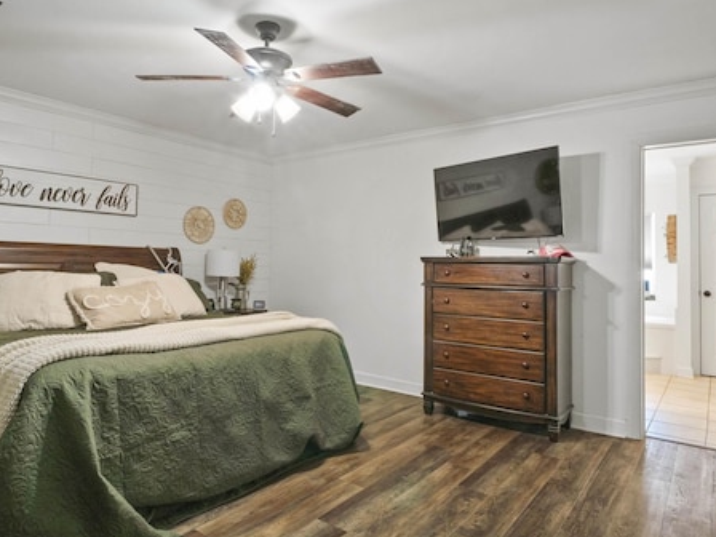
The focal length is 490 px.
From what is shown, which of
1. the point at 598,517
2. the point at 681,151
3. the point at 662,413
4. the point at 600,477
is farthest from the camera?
the point at 681,151

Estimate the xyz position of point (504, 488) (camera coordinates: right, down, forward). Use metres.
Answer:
(0.78, 1.18, 2.63)

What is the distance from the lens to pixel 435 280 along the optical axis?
392 centimetres

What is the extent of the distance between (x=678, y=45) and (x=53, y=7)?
3.31 m

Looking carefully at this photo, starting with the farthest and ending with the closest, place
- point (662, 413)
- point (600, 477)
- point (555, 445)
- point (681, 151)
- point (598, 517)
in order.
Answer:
point (681, 151) → point (662, 413) → point (555, 445) → point (600, 477) → point (598, 517)

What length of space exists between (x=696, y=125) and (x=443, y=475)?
2830mm

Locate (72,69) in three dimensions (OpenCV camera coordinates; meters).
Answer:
(-1.84, -1.28, 3.05)

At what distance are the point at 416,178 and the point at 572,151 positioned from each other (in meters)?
1.32

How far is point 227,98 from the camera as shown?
3.59 meters

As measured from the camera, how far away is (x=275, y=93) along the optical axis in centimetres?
277

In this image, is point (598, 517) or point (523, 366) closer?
point (598, 517)

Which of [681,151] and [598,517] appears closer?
[598,517]

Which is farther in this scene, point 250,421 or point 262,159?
point 262,159

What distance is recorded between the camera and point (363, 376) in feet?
16.0

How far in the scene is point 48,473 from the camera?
1726mm

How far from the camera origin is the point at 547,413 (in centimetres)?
341

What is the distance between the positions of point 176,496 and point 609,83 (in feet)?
11.8

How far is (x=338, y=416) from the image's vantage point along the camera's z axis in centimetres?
302

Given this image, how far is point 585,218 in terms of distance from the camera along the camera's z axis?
3743mm

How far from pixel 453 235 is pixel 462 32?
6.07 ft

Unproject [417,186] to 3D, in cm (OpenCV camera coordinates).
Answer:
(54, -76, 453)

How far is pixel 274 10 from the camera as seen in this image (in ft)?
7.74

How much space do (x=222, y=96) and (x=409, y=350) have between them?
2.72m
